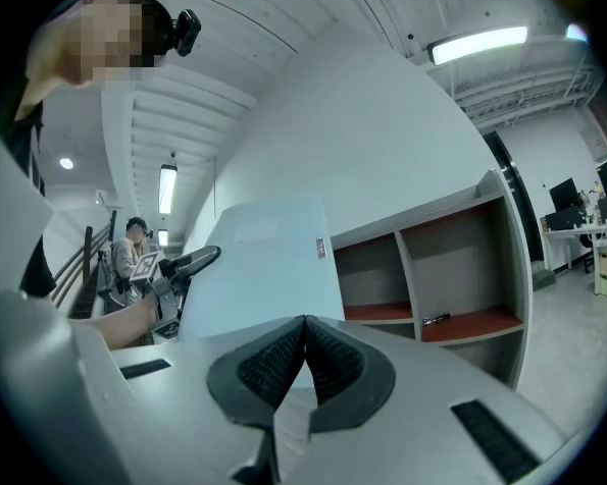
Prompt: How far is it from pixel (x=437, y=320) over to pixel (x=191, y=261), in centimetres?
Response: 59.3 cm.

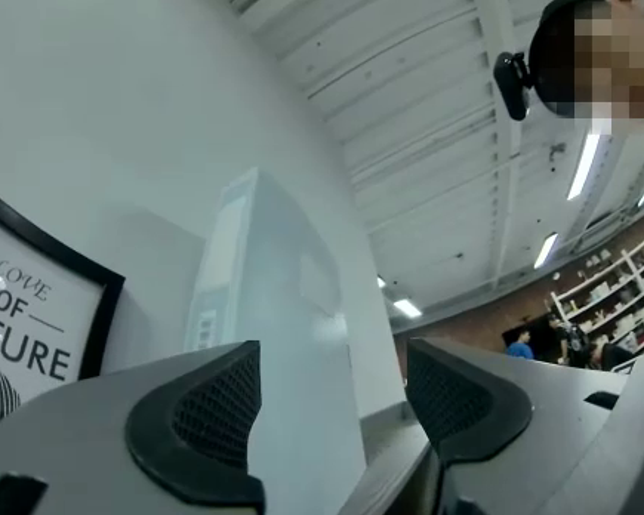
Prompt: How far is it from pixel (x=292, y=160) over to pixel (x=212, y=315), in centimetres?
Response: 57.9 cm.

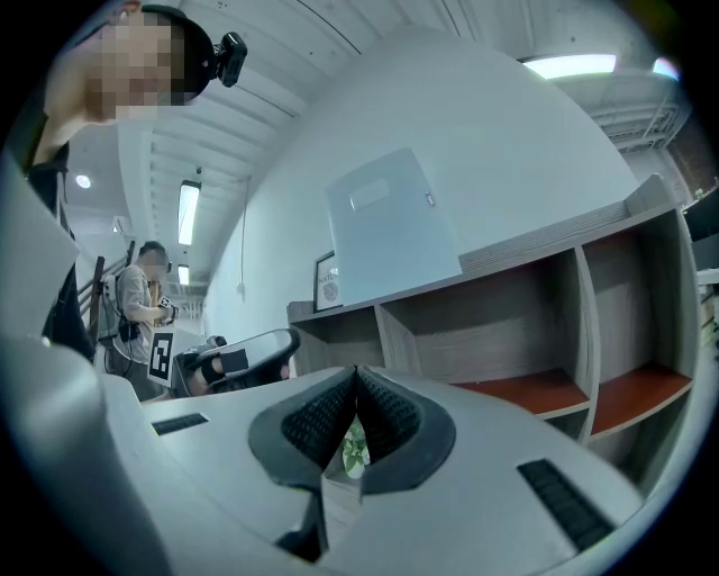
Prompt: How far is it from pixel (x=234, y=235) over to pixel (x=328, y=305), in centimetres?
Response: 177.0 cm.

